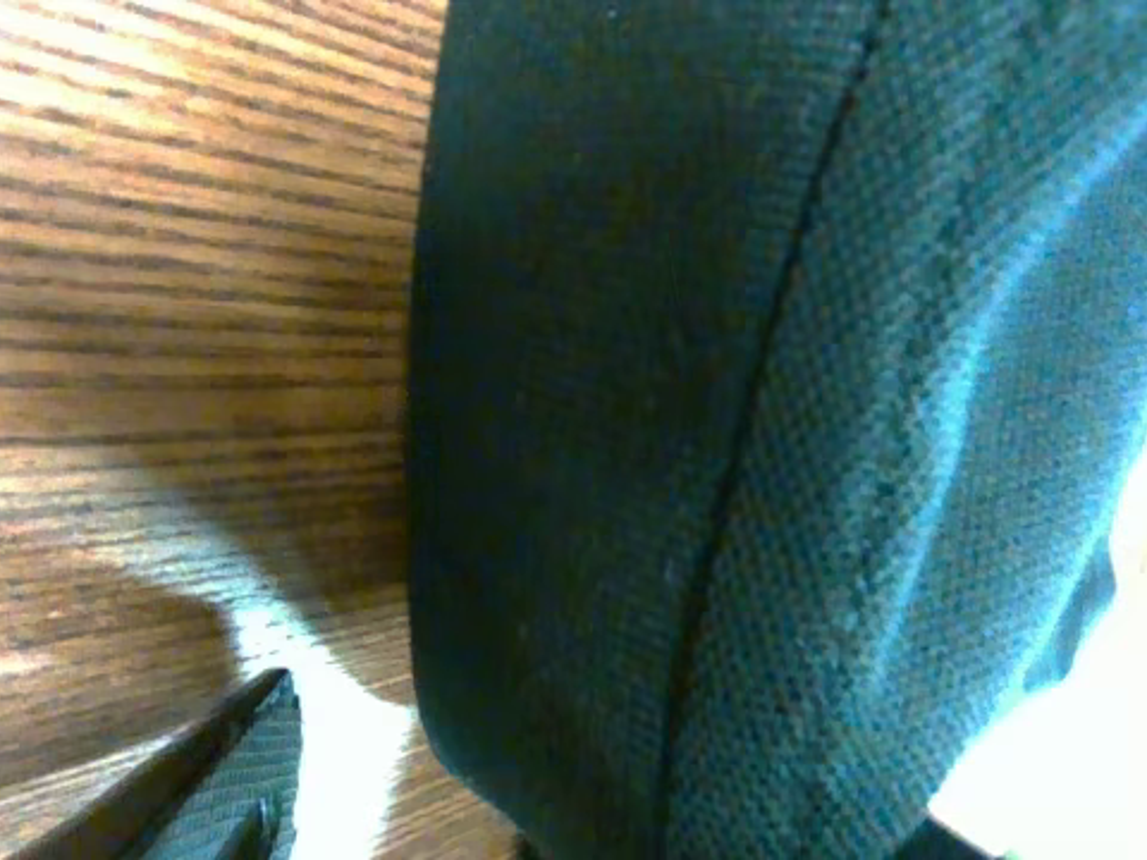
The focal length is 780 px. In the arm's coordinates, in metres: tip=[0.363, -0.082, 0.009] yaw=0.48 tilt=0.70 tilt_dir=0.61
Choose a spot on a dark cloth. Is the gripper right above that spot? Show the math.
Dark cloth: pixel (816, 240)
Going straight down, the gripper lands at: (400, 613)
Gap right in the picture ≈ 0.005 m
Gap up in the picture ≈ 0.058 m
Picture right, in the arm's axes = (cos(yaw), sin(yaw)) = (cos(0.48), sin(0.48)) = (0.887, 0.462)
Picture up, in the arm's axes = (-sin(yaw), cos(yaw)) = (-0.462, 0.887)
Move = gap right × picture right + gap up × picture up = 0.005 × (0.887, 0.462) + 0.058 × (-0.462, 0.887) = (-0.022, 0.054) m
Target = tip + move = (0.363, -0.082) + (-0.022, 0.054) = (0.341, -0.028) m
Length of the move = √((-0.022)² + 0.054²) = 0.058 m
Lined up (within 0.02 m)? 0.058 ≥ 0.02, so no
